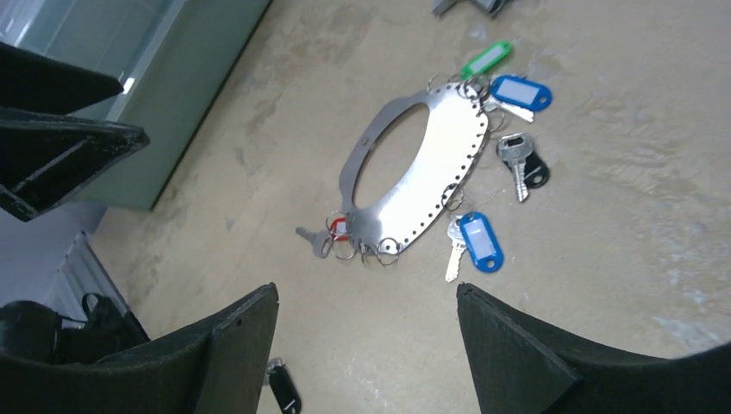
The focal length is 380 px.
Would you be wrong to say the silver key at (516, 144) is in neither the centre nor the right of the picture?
Yes
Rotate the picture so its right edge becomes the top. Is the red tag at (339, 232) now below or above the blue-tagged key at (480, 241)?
Below
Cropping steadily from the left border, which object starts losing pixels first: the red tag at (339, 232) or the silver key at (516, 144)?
The red tag
